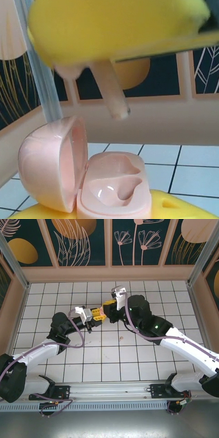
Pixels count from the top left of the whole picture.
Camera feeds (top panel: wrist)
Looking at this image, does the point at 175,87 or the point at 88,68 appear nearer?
the point at 175,87

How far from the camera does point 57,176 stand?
0.07 metres

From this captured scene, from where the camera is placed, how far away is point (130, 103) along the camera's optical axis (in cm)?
79.4

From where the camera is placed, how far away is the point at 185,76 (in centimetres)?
70.7

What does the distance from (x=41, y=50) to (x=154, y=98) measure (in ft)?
2.32

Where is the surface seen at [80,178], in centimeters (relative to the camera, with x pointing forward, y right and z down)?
(8.0, -0.9, 2.0)

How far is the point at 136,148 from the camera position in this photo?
2.383ft

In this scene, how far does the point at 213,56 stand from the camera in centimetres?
66.5

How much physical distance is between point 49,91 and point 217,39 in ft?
2.70

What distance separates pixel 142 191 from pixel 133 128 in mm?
748

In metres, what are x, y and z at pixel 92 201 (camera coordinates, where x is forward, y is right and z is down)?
(0.070, -0.004, 0.024)

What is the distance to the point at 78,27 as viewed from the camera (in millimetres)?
62

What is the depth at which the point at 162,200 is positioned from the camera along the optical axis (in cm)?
8.1

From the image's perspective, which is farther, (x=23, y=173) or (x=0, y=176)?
(x=0, y=176)

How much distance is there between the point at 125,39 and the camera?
0.193 feet

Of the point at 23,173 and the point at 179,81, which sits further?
the point at 179,81

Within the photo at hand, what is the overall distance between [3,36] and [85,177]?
2.417ft
